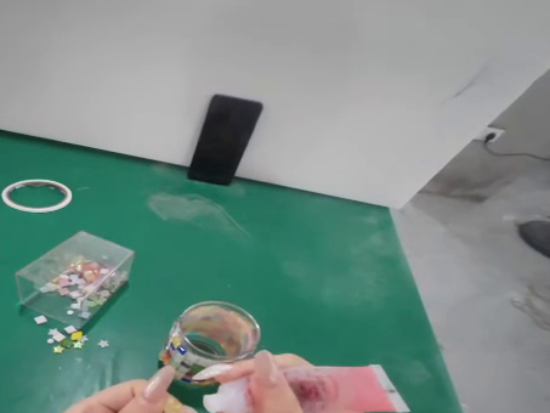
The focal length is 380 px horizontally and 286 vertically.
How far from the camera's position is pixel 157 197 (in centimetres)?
58.6

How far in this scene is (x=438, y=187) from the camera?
7.466ft

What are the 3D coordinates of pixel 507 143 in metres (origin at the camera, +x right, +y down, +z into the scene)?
(1.042, -0.353, 2.331)

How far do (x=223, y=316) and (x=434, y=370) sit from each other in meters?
0.274

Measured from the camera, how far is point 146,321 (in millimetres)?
369

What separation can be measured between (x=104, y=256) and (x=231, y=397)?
304 millimetres

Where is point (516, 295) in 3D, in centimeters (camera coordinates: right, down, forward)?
(105.1, 55.3, 200.3)

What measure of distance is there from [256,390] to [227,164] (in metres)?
0.548

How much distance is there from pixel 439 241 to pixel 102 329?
2.056 metres

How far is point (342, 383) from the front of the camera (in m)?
0.173

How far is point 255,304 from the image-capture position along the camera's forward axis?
446mm

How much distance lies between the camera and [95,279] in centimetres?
38.5

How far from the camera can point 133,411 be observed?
13.8 centimetres

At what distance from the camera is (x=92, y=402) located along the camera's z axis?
156 mm

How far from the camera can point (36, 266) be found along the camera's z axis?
1.231ft

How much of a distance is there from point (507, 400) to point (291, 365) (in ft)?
5.505

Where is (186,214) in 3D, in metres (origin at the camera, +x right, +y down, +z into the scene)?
(-0.128, 0.012, 0.563)
